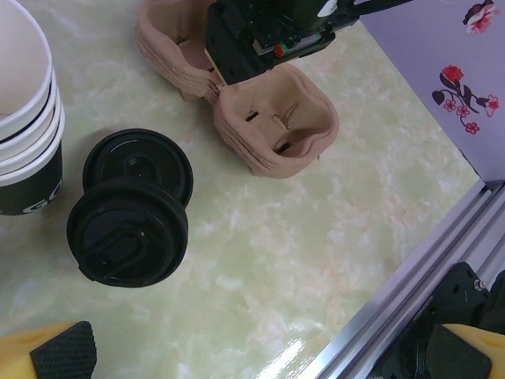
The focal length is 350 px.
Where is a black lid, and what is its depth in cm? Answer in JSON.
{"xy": [131, 153], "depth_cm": 28.2}
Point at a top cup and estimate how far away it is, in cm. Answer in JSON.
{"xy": [12, 52], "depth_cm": 17.0}
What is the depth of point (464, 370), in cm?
7.8
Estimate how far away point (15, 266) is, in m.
0.271
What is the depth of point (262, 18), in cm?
22.7
